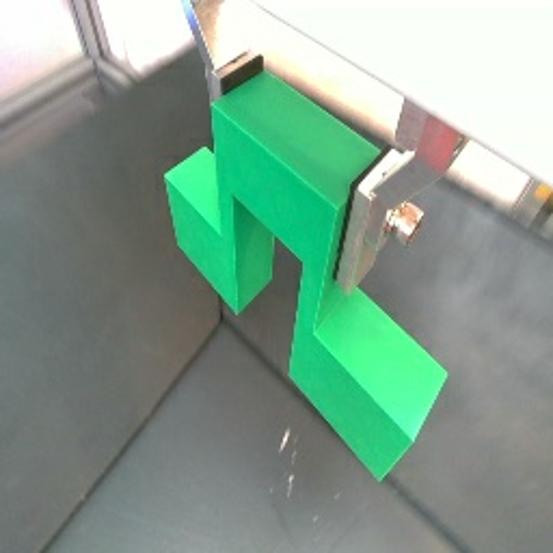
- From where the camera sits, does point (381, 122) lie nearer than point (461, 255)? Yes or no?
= no
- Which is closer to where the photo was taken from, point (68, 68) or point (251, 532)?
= point (251, 532)
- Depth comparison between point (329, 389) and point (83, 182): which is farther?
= point (83, 182)
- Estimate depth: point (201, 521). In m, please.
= 0.302
